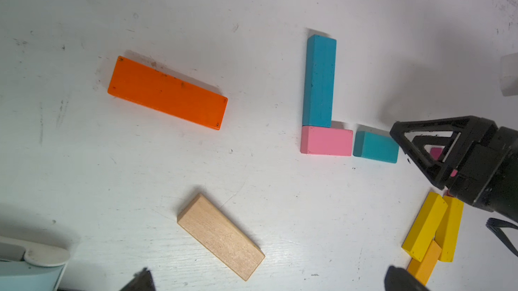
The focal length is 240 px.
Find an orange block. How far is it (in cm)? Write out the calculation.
Position in the image: (147, 87)
Edge pixels: (162, 111), (174, 77)
Size in the image = √((174 - 162)² + (111 - 77)²) = 36 px
Physical size ≈ 2.9 cm
Distance = focal length · physical size / size in the image = 240 · 2.9 / 36 = 19.3 cm
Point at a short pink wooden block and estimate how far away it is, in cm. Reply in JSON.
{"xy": [330, 141], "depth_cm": 26.1}
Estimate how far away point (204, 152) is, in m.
0.224
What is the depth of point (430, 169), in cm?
24.7
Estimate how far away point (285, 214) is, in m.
0.260
